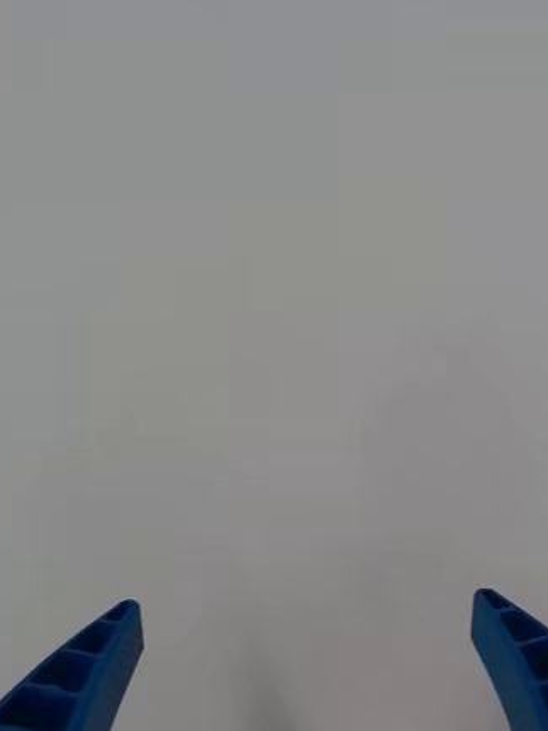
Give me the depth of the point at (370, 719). roughly 7.9 inches
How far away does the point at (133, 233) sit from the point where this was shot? roughly 9.0 inches
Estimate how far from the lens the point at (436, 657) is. roughly 8.0 inches
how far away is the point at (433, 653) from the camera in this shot roughly 8.0 inches
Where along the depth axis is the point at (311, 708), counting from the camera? roughly 8.0 inches
